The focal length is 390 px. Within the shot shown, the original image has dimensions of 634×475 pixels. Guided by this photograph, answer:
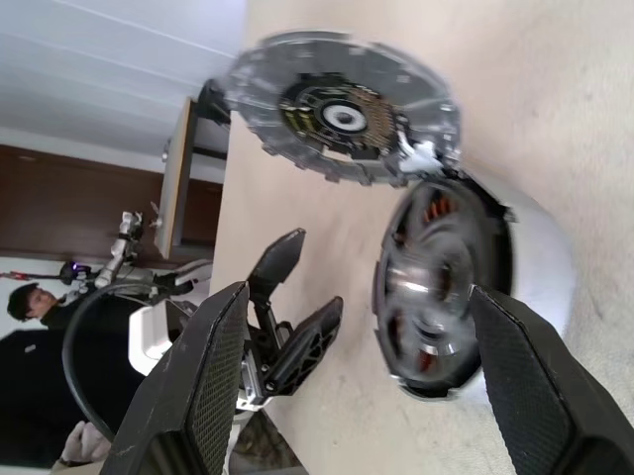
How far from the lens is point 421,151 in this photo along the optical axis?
14.7 centimetres

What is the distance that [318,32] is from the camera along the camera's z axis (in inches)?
4.31

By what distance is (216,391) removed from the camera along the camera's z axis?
0.244ft

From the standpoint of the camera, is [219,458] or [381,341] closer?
[219,458]

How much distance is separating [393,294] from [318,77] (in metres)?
0.097

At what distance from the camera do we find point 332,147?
0.536 feet

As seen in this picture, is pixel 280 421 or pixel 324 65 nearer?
pixel 324 65

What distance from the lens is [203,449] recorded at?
0.064 meters

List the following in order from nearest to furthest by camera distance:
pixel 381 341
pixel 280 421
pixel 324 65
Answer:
pixel 324 65 → pixel 381 341 → pixel 280 421

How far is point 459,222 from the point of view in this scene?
0.467 feet

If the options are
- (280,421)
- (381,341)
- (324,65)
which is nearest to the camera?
(324,65)

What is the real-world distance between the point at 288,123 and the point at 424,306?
9.1 cm

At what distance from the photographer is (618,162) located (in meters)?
0.130

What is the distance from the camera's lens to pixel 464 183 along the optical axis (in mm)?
141

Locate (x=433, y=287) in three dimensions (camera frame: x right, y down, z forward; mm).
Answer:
(47, 20, 153)

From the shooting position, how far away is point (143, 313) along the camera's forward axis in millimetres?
261

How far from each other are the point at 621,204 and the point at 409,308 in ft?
0.272

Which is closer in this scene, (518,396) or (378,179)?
(518,396)

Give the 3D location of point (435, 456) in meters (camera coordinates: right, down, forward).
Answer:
(0.061, 0.109, 0.192)

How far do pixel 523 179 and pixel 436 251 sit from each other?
5.1 centimetres

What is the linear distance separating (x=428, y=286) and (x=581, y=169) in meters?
0.070

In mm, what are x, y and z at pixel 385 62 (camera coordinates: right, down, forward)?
(21, -50, 110)

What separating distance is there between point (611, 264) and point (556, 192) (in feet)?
0.110
